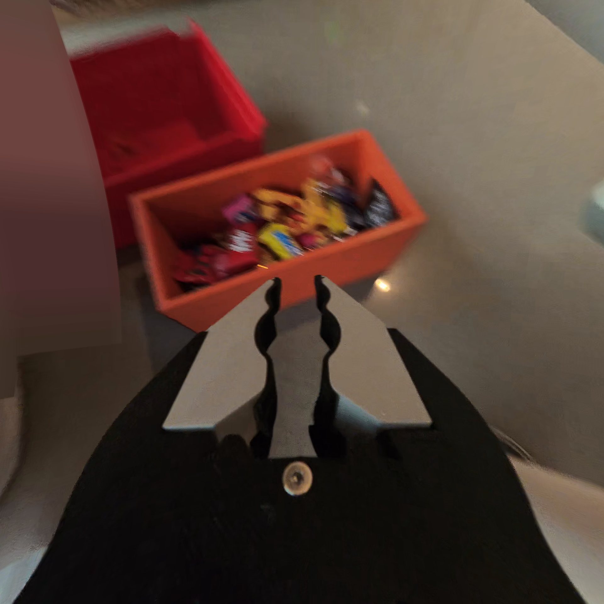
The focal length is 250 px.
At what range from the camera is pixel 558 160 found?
40.0cm

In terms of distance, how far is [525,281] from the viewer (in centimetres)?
32.9

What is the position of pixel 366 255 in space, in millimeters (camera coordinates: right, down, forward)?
(67, -48, 263)

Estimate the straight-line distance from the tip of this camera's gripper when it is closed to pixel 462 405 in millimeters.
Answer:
105

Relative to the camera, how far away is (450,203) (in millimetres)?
370

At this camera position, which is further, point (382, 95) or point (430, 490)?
point (382, 95)

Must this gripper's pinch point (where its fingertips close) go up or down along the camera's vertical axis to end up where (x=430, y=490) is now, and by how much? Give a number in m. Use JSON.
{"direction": "down", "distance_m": 0.049}

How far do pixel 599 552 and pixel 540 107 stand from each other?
622 millimetres

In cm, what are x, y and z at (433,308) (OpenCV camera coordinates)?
(16.4, 0.8, 31.6)

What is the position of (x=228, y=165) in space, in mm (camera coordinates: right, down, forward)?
(-86, -160, 298)

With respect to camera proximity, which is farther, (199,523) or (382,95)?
(382,95)

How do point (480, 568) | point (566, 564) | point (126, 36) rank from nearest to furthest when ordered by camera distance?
point (480, 568)
point (566, 564)
point (126, 36)

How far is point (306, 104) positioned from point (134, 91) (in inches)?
10.21

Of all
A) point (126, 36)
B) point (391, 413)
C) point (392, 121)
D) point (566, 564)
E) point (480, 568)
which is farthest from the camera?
point (126, 36)

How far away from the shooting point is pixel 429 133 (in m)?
0.415

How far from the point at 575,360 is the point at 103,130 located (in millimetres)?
694

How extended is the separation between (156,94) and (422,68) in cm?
46.5

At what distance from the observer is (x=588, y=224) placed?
0.360 metres

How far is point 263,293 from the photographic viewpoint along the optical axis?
0.118 m

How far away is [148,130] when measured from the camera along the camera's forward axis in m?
0.401

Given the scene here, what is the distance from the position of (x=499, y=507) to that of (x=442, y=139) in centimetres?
50.9

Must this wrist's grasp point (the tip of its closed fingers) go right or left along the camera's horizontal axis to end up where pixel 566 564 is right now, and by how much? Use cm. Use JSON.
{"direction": "right", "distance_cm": 13.5}

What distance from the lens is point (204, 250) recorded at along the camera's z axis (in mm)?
282

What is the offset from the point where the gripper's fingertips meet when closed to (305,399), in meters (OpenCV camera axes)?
(0.005, 0.120, 0.125)

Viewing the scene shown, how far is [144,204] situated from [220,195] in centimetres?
7.4

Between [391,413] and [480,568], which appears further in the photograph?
[391,413]

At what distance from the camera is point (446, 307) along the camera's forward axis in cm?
31.6
